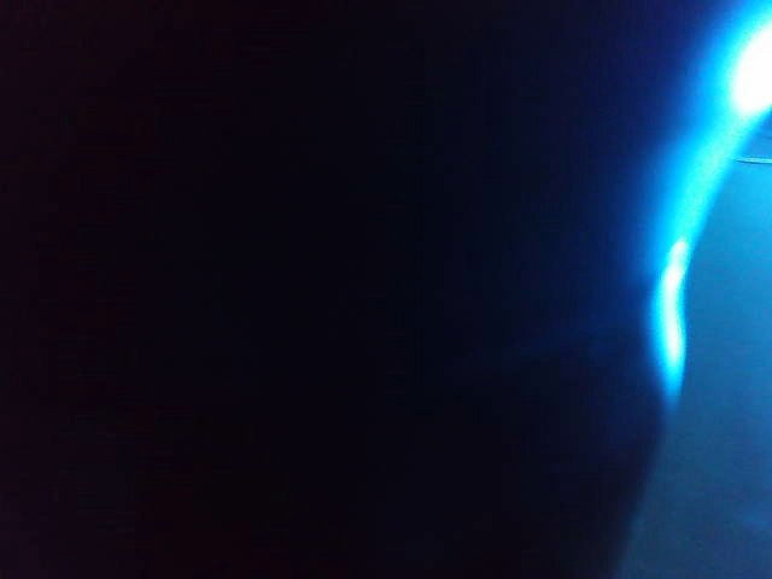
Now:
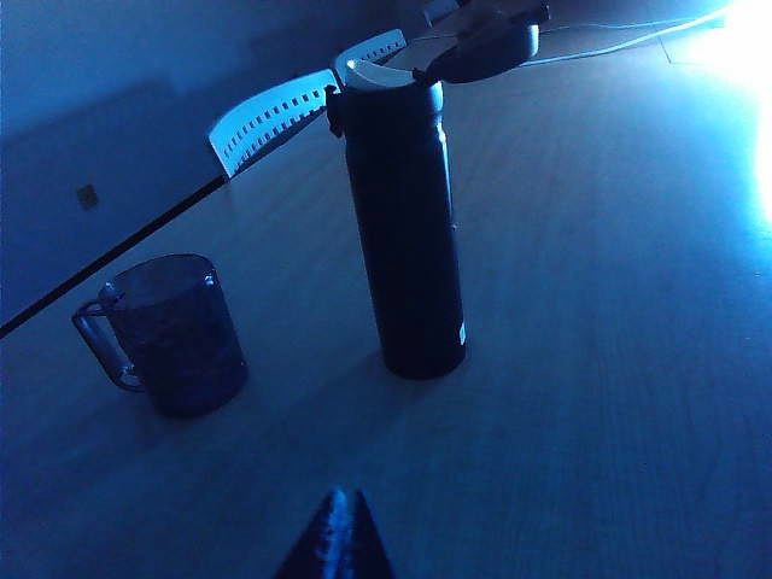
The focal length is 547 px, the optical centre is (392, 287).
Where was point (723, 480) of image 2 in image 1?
out of view
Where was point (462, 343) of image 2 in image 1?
out of view
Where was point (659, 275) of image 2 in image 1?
out of view
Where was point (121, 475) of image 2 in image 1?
out of view
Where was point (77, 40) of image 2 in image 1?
out of view
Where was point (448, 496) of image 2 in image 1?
out of view
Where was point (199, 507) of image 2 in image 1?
out of view
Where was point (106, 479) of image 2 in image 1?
out of view
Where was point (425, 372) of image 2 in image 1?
out of view
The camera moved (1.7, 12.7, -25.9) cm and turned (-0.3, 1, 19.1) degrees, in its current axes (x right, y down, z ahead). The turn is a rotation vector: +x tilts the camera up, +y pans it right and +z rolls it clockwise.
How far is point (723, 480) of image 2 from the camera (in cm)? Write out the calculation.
In image 1: out of view, so can't triangulate
Depth ~ 29.4 cm
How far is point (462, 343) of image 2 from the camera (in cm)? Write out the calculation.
In image 1: out of view, so can't triangulate
Depth ~ 40.5 cm
